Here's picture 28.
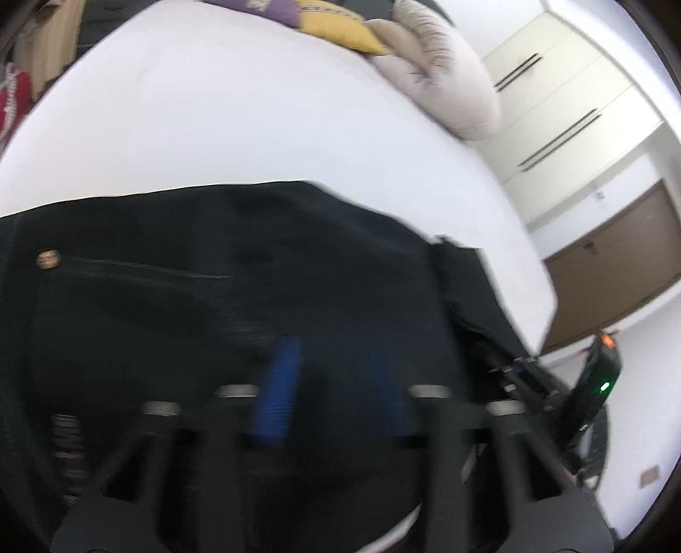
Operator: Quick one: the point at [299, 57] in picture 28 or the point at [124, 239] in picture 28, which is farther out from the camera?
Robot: The point at [299, 57] in picture 28.
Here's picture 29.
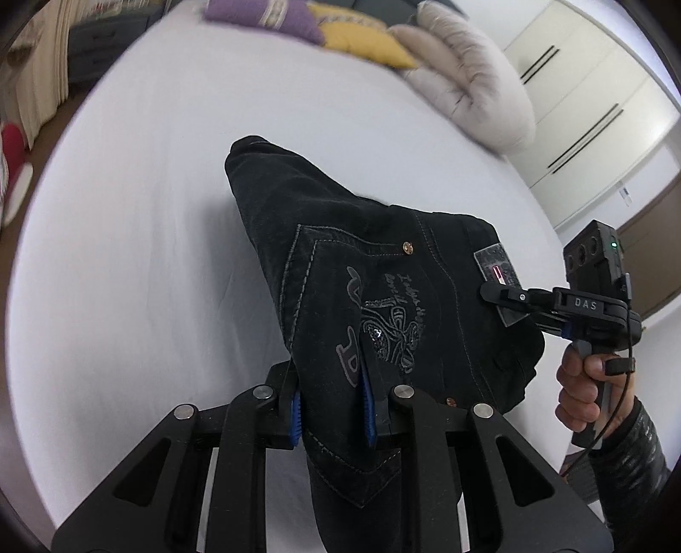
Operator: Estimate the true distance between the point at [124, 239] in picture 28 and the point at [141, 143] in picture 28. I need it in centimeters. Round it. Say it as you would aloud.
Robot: Eleven centimetres.
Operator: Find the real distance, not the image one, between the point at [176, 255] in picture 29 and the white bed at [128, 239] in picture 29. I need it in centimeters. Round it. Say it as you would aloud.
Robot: Four centimetres.
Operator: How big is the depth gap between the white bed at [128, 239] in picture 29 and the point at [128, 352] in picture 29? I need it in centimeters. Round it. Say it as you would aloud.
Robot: Three centimetres.
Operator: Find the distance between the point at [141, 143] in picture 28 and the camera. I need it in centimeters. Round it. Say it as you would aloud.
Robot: Sixteen centimetres.
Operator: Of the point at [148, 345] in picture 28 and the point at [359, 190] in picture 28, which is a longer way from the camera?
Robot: The point at [359, 190] in picture 28.
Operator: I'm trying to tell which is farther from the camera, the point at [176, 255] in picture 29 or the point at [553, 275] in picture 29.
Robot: The point at [553, 275] in picture 29.
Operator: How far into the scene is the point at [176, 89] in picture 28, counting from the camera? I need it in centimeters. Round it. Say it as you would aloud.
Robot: Twenty-one centimetres.
